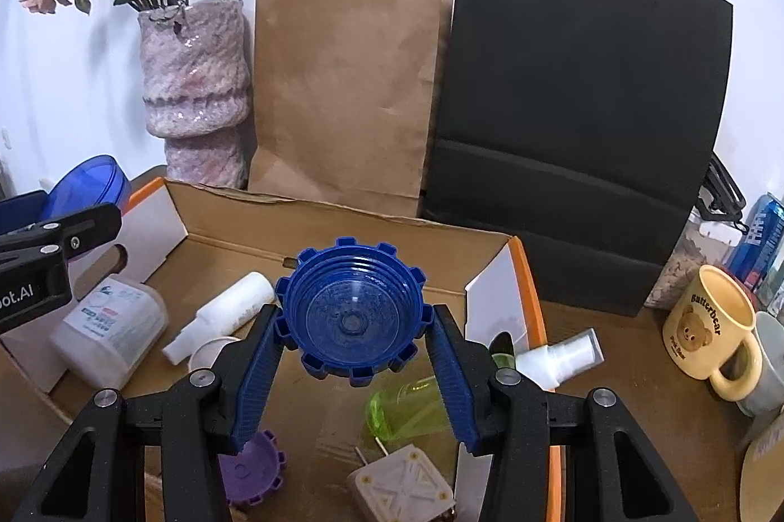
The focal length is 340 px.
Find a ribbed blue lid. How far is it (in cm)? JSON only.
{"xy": [355, 313], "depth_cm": 12.0}
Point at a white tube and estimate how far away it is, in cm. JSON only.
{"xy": [243, 300], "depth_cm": 23.3}
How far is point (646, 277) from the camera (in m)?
0.236
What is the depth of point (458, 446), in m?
0.168
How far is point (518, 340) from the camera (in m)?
0.178
